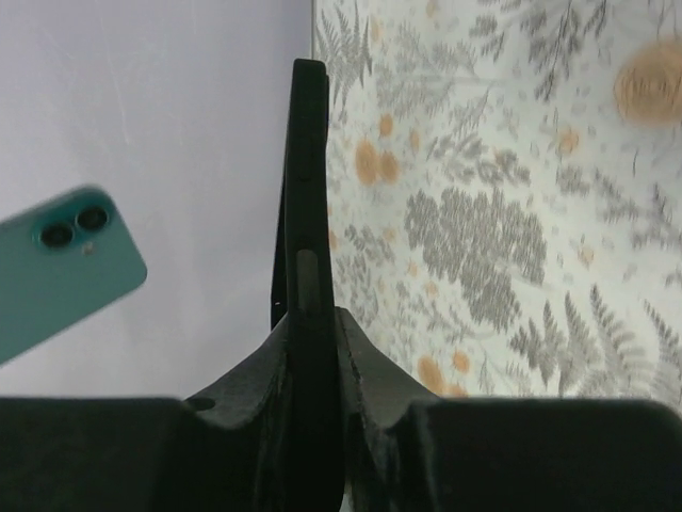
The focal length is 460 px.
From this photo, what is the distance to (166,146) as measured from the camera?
0.584 metres

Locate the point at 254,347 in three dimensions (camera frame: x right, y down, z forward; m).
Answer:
(-0.153, 0.160, 0.801)

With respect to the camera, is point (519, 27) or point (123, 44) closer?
point (519, 27)

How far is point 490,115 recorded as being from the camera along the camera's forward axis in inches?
12.37

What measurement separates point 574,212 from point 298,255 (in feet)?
0.697

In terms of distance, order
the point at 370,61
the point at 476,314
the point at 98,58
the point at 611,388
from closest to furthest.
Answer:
the point at 611,388
the point at 476,314
the point at 370,61
the point at 98,58

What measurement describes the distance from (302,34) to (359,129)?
8.52 inches

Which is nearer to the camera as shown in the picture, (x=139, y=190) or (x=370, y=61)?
(x=370, y=61)

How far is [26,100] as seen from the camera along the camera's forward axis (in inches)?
19.30

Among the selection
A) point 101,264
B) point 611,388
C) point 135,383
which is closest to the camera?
point 101,264

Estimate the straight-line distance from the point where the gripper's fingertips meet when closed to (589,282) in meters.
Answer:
0.196

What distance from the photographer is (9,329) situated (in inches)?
8.70

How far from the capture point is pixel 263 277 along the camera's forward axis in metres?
0.746

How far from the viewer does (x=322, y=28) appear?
0.496 m

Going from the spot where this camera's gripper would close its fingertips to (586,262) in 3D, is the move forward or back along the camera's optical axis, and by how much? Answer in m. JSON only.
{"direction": "forward", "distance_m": 0.123}

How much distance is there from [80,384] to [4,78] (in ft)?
1.418

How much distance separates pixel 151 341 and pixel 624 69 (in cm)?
67.4

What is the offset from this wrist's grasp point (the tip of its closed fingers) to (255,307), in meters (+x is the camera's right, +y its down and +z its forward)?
(-0.137, 0.067, 0.616)

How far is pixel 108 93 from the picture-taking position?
0.526 m

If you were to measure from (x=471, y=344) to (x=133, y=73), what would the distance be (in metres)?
0.476

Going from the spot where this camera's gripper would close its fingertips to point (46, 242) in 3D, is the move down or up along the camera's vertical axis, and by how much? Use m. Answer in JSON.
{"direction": "up", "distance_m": 0.027}

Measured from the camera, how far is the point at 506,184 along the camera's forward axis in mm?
313

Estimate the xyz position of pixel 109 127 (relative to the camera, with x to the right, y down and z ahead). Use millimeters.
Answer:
(-280, -155, 542)

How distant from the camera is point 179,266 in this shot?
664mm

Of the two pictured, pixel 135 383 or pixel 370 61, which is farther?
pixel 135 383

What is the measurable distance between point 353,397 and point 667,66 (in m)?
0.229

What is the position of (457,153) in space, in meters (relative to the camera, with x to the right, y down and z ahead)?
(0.087, -0.077, 0.349)
